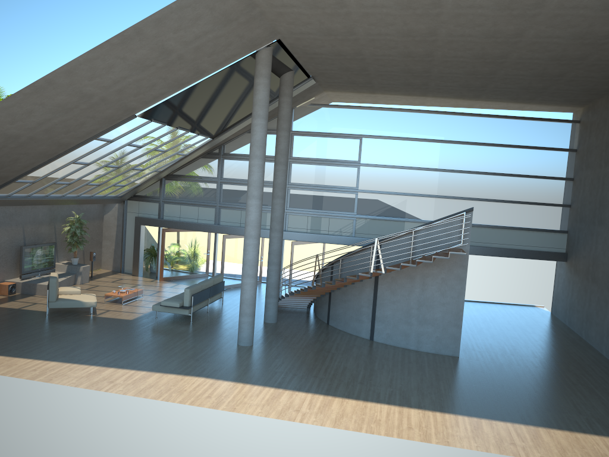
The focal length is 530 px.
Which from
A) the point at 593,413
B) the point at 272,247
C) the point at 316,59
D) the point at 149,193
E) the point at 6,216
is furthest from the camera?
the point at 149,193

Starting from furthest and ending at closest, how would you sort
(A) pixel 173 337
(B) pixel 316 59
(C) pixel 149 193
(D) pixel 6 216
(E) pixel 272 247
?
(C) pixel 149 193 → (D) pixel 6 216 → (E) pixel 272 247 → (B) pixel 316 59 → (A) pixel 173 337

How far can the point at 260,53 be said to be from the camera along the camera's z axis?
11.9 metres

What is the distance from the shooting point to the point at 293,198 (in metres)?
18.5

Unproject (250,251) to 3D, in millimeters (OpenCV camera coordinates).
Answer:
(-1266, 533, 12267)

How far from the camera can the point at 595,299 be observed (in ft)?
48.7

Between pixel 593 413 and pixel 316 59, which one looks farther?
pixel 316 59

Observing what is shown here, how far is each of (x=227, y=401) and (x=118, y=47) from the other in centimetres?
646

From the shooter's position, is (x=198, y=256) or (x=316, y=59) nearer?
(x=316, y=59)

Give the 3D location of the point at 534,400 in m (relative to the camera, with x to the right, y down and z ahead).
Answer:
(4.49, 3.35, 10.27)

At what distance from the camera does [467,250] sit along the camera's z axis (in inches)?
496

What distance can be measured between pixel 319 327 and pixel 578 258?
28.3 ft

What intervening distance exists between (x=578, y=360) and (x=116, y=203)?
16722mm

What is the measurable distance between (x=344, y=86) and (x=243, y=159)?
4.47 metres

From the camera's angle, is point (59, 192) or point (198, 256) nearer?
point (59, 192)

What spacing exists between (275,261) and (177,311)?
2955mm

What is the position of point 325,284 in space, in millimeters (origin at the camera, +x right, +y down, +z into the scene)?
(514, 1392, 13206)

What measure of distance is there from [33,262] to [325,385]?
36.8ft

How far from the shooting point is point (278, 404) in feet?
30.2

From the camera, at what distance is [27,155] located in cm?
1221

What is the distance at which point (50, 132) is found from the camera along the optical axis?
11519mm

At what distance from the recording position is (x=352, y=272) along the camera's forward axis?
46.3ft

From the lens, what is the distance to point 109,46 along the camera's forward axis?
9.06 metres
